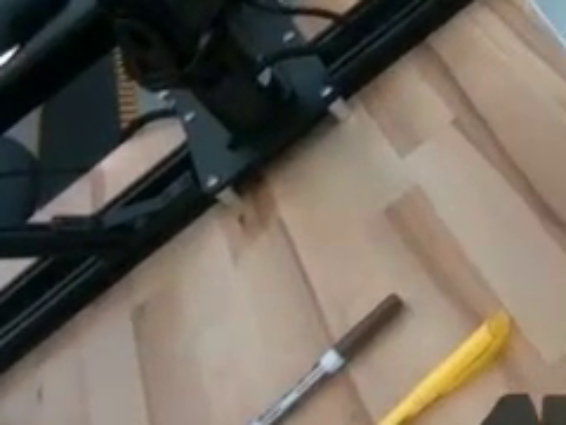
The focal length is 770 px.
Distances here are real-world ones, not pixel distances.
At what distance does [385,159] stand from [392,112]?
0.151 feet

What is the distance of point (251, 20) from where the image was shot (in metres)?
0.712

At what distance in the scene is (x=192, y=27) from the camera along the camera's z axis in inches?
21.11

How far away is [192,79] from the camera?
57.0 cm

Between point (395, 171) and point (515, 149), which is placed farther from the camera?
point (395, 171)

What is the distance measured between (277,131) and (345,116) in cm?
5.1

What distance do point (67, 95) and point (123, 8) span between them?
17.98 inches

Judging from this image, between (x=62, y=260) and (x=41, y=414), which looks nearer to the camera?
(x=41, y=414)

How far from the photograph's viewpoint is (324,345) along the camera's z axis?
0.454 m

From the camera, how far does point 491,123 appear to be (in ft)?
1.582

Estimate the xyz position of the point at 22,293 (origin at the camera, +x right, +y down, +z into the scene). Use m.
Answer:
(-0.206, 0.069, 0.685)

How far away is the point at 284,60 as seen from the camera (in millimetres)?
618

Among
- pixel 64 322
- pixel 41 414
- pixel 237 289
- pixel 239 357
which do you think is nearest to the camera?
pixel 239 357

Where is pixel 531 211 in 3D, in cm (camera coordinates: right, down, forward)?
(13.9, -0.2, 41.6)

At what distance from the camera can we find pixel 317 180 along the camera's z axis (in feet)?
1.840

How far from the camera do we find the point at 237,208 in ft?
1.973

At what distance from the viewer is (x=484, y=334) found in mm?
372

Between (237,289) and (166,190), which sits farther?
(166,190)

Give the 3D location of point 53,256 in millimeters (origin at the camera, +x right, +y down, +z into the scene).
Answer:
(-165, 35, 623)

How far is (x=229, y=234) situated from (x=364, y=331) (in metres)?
0.183

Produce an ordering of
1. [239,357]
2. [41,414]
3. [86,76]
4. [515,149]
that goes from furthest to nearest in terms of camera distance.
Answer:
[86,76] → [41,414] → [239,357] → [515,149]

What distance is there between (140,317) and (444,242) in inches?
9.95

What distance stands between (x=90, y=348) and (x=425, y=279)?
0.943 feet
